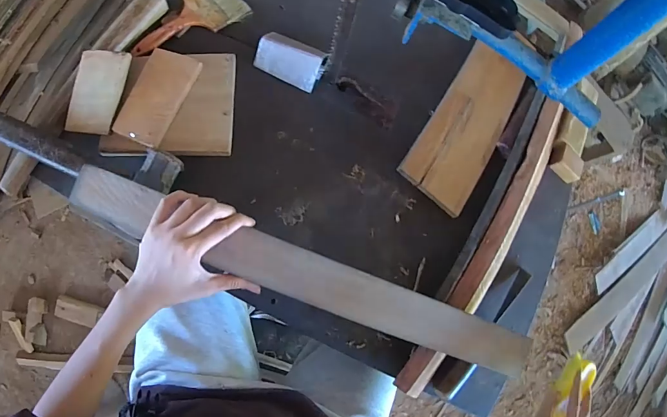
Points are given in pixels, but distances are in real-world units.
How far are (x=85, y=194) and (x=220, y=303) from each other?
230 millimetres

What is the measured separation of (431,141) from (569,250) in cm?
131.6

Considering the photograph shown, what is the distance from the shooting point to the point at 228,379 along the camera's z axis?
1.501 feet

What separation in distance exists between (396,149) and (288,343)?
0.460 meters

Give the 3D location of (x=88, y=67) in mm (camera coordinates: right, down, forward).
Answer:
(-309, -192, 419)

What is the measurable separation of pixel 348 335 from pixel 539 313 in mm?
1243

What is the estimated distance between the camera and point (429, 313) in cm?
43.7

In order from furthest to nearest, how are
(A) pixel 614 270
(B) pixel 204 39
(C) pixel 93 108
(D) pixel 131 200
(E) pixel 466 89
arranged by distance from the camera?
(A) pixel 614 270, (E) pixel 466 89, (B) pixel 204 39, (C) pixel 93 108, (D) pixel 131 200

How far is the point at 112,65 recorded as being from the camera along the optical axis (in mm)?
423

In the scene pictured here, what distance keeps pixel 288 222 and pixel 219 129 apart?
147mm

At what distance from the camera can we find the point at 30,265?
103.6 cm

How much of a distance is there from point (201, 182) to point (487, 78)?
1.572ft

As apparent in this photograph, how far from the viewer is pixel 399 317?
1.419 feet

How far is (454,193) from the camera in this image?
536 millimetres

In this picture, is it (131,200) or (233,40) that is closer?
(131,200)

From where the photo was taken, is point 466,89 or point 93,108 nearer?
point 93,108

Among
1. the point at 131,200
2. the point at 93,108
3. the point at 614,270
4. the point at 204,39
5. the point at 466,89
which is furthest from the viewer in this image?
the point at 614,270

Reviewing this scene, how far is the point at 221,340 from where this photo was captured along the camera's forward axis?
484 mm

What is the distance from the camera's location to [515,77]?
60.6 cm

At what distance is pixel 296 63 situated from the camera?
1.673ft

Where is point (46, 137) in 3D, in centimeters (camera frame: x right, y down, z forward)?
(-35.5, -9.6, 39.7)

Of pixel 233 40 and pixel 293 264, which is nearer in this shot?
pixel 293 264

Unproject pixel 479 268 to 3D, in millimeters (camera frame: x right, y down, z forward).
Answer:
(194, 75, 489)
